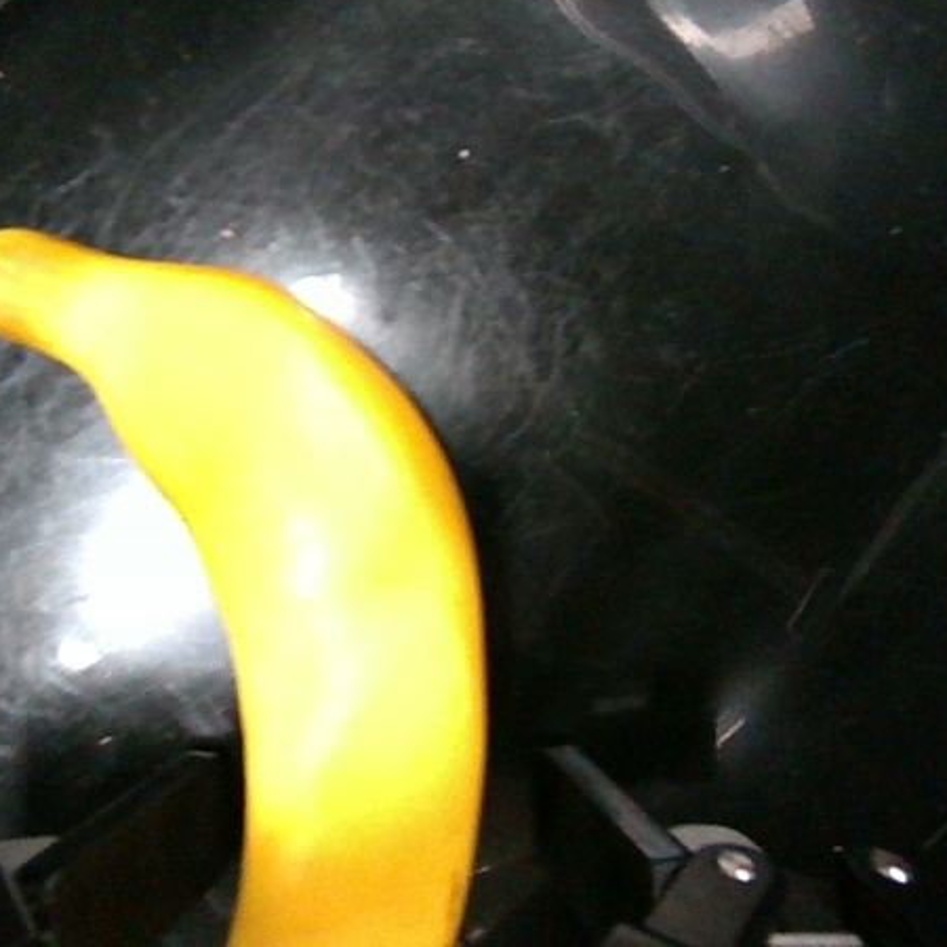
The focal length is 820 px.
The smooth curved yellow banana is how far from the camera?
about 0.108 m
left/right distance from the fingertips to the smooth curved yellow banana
left 0.007 m
